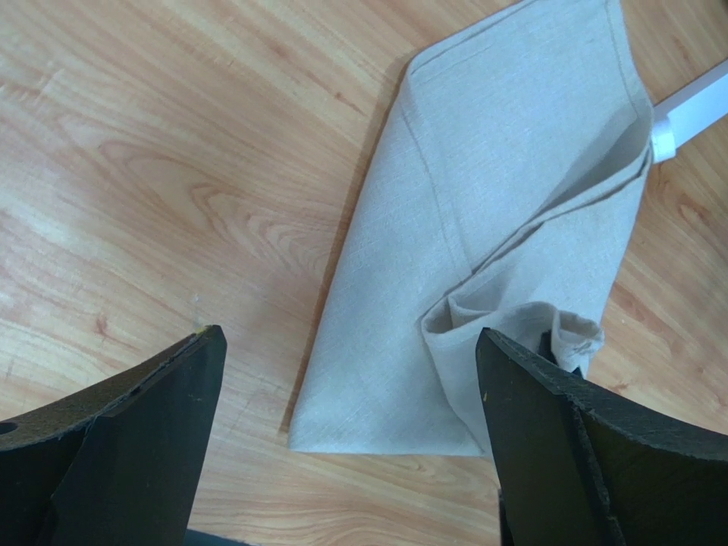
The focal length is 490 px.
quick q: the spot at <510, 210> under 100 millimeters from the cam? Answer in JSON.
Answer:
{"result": false}
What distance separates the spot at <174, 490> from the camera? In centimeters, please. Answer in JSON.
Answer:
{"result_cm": 10.6}
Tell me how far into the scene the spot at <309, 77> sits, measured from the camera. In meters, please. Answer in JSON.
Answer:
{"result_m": 0.257}
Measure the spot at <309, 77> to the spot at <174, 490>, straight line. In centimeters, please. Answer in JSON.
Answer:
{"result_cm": 21.3}
